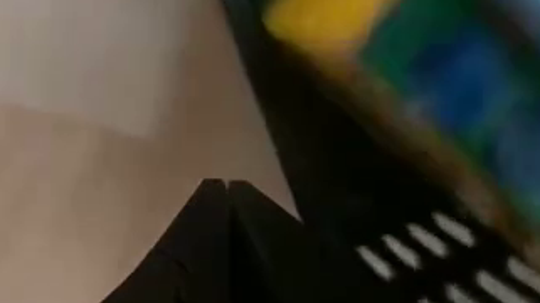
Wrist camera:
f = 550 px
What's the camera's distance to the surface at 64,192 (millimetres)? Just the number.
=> 130
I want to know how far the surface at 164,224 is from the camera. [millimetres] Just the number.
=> 137
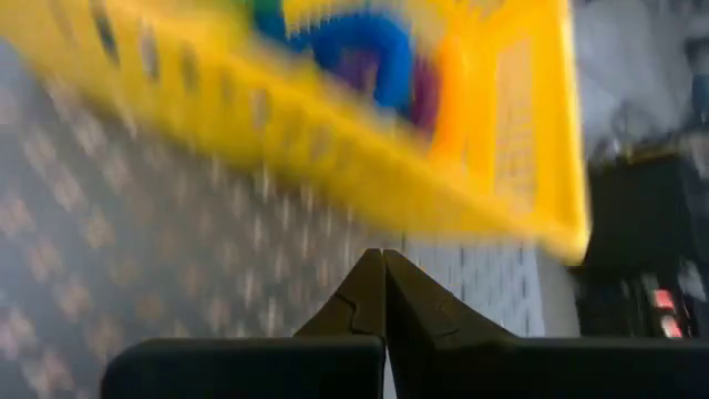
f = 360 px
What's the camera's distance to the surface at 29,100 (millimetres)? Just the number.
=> 197
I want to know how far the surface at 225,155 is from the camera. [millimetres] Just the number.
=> 233
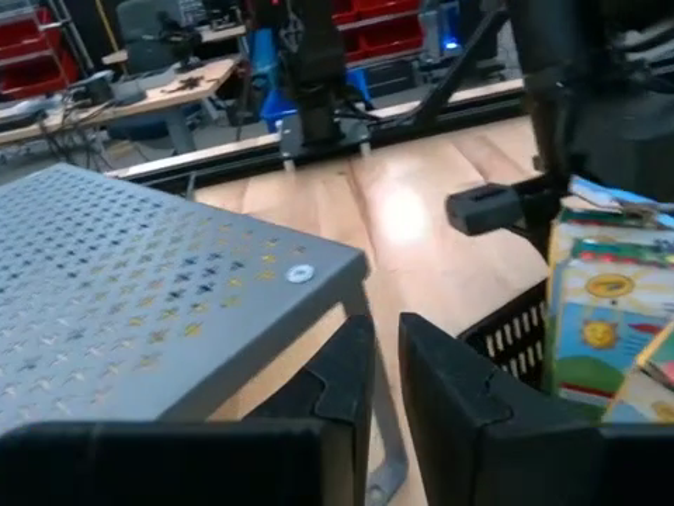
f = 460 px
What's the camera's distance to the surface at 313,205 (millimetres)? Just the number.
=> 524
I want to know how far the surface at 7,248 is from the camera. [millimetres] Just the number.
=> 234
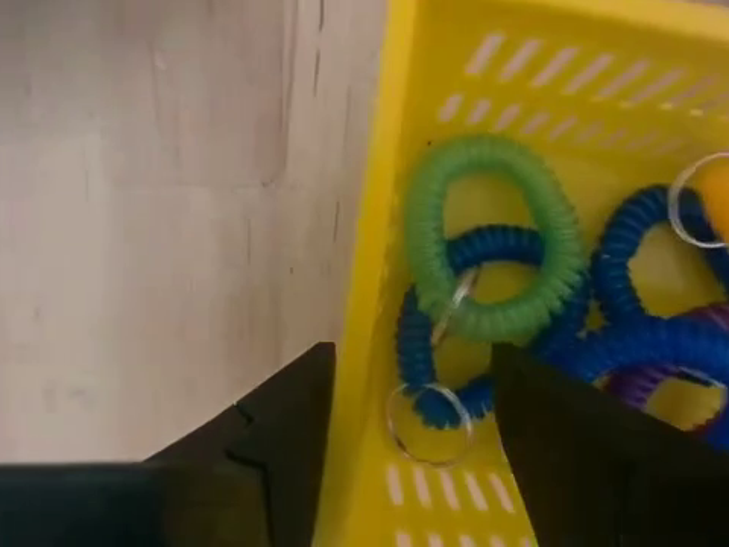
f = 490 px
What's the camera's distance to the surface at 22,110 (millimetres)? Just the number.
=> 126
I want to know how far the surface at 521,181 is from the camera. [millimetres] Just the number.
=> 121
